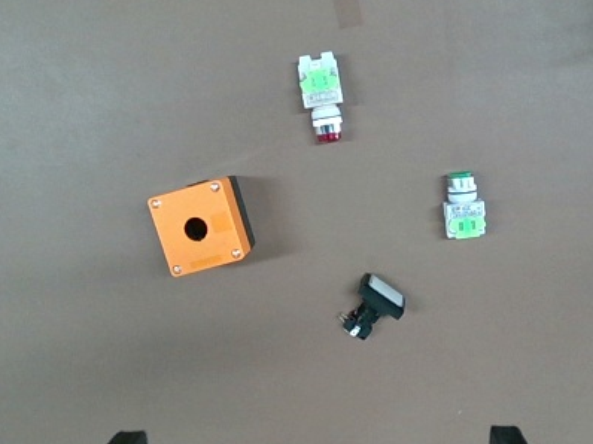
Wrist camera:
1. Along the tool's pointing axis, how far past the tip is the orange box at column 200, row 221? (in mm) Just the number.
379
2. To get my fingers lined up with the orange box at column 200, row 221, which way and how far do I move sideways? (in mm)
139 to the left
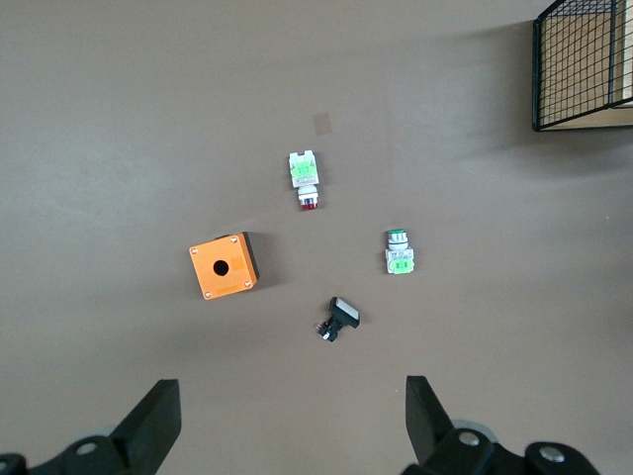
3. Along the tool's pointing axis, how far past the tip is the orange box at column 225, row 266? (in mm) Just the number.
376
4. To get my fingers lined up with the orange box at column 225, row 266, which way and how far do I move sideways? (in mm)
123 to the left
